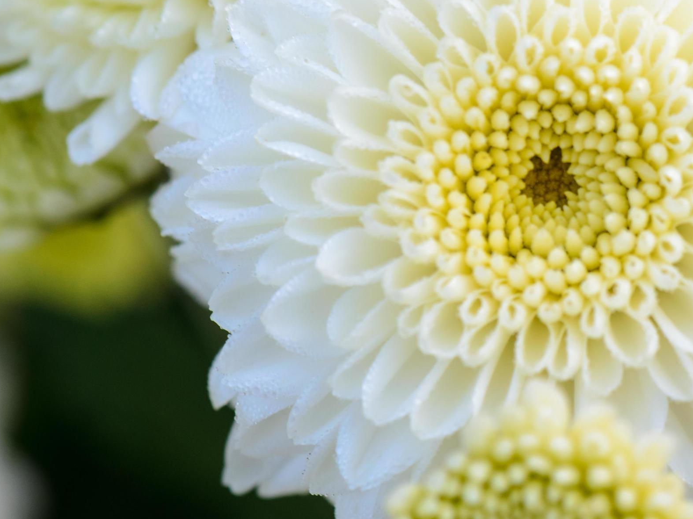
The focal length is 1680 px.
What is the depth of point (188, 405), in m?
0.15
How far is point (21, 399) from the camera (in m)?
0.16
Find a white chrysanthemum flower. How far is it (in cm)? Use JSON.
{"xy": [552, 162], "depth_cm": 10.2}
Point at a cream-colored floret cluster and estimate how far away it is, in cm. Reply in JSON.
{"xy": [557, 175], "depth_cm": 10.2}
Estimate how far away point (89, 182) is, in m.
0.12
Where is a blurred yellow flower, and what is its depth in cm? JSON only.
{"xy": [61, 264], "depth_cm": 15.5}
